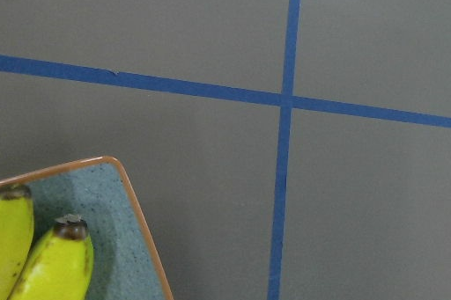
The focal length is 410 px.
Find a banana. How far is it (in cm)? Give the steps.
Pixel: (51, 286)
Edge pixels: (27, 260), (90, 278)
Span in pixels = √((90 − 27)² + (278 − 260)²) = 66 px
Physical span ≈ 3.1 cm
Distance = focal length × physical span / span in pixels = 410 × 3.1 / 66 = 19.3 cm
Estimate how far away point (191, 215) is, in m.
0.296
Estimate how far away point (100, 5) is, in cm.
28.0
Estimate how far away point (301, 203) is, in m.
0.331
